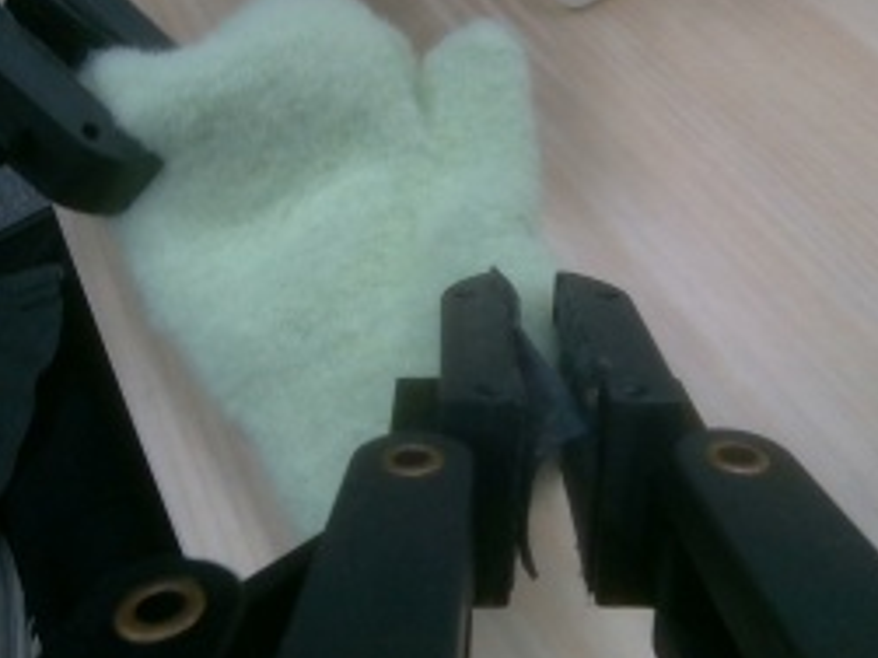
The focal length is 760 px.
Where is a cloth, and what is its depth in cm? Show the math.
Pixel: (341, 194)
Edges: (151, 313), (537, 166)
Span in pixels = √((537 - 151)² + (313 - 166)²) = 413 px
True span ≈ 7.0 cm
Depth = focal length × true span / span in pixels = 760 × 7.0 / 413 = 12.9 cm
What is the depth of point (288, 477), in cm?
11.0
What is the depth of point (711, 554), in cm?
6.1
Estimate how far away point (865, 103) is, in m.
0.173
